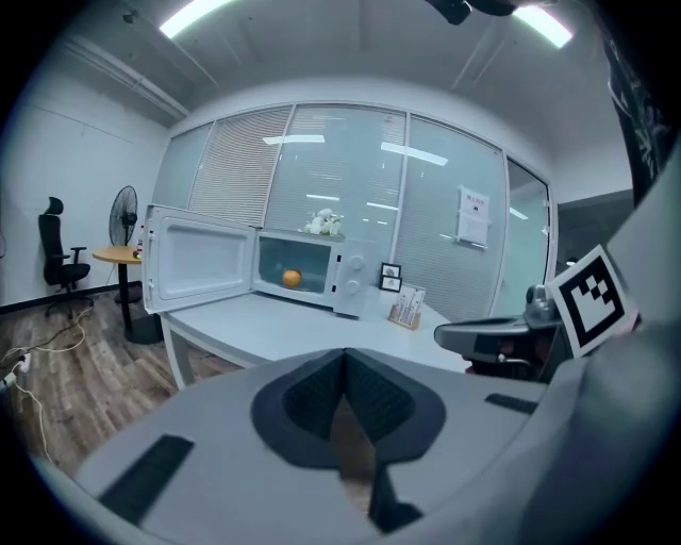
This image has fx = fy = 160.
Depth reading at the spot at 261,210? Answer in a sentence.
The range from the camera to the spot at 261,210 is 124.4 cm.
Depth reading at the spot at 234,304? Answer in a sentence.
The range from the camera to the spot at 234,304 is 43.6 cm.
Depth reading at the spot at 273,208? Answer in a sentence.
The range from the camera to the spot at 273,208 is 123.1 cm.
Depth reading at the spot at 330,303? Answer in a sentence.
The range from the camera to the spot at 330,303 is 53.8 cm.
